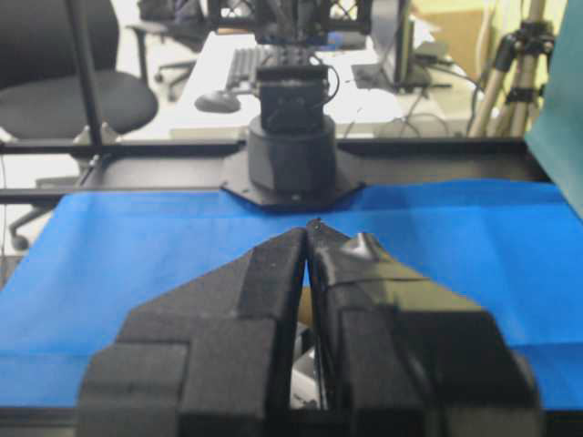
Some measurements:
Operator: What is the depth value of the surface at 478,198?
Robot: Close to 794 mm.
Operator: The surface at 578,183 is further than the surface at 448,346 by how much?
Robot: The surface at 578,183 is farther by 676 mm.
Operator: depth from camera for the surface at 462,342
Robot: Depth: 81 mm.
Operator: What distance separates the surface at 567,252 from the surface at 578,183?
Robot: Estimated: 120 mm.
